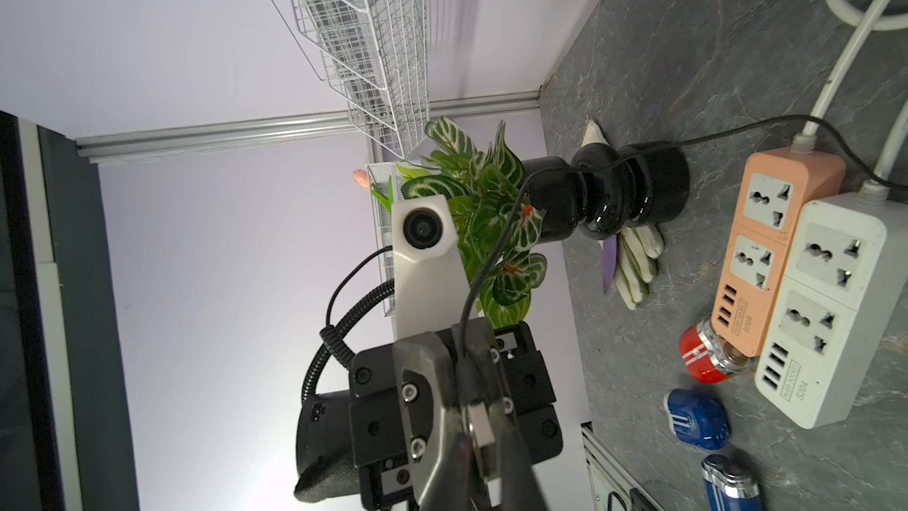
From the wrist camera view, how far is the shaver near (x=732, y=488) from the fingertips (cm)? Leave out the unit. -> 38.9
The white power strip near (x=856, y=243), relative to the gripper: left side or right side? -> right
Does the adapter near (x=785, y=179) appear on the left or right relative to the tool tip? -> right
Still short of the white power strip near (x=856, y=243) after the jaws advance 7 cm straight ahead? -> Yes
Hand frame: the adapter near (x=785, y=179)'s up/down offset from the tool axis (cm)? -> 1.7 up
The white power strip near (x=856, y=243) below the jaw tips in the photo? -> No
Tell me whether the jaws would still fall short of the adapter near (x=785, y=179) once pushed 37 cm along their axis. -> No
